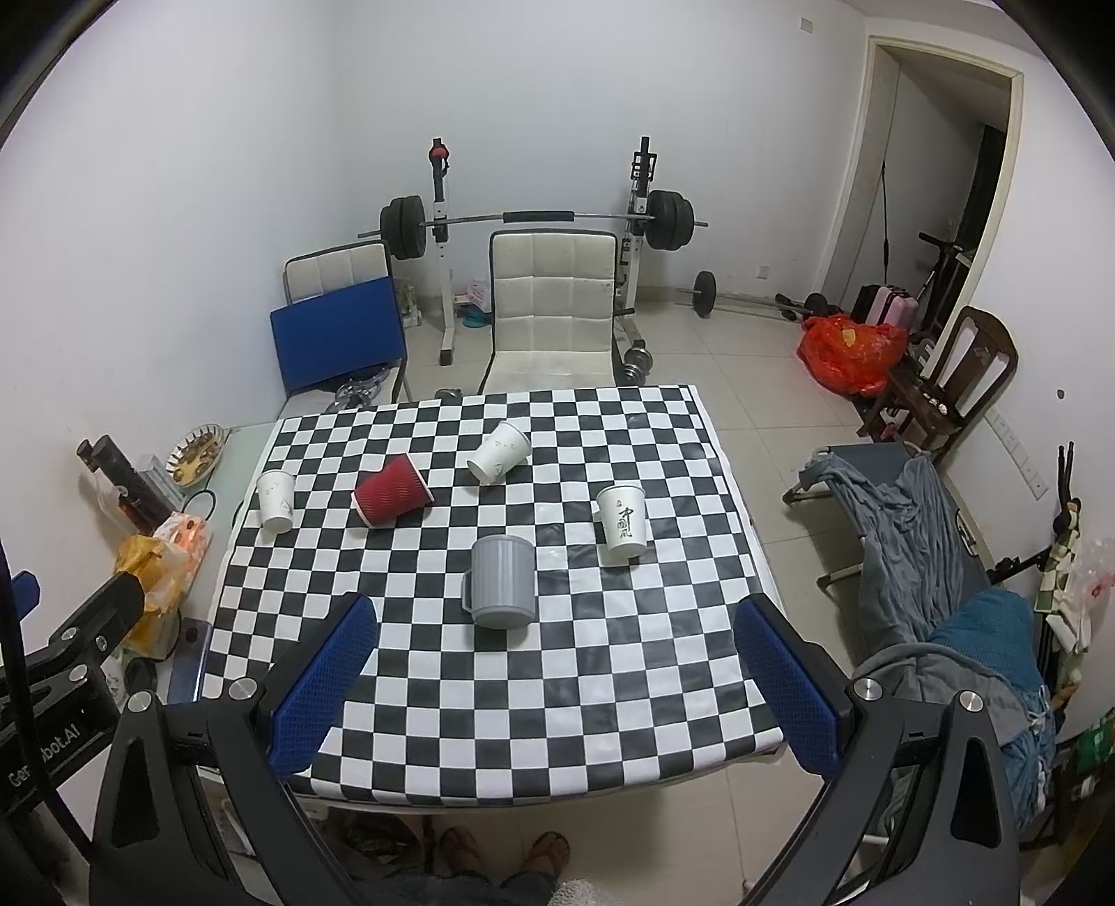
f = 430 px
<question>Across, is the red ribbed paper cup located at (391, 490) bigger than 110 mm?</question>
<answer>nope</answer>
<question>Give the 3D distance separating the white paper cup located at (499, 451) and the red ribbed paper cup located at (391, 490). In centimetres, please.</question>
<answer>Estimated: 17.5 cm.</answer>
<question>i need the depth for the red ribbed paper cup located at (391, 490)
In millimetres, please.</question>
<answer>595 mm from the camera.</answer>
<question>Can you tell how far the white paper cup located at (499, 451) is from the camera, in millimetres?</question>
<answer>Its depth is about 658 mm.</answer>
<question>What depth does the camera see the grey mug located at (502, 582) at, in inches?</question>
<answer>It's 19.9 in away.</answer>
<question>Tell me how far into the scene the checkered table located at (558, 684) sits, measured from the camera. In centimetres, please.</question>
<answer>Around 48.7 cm.</answer>
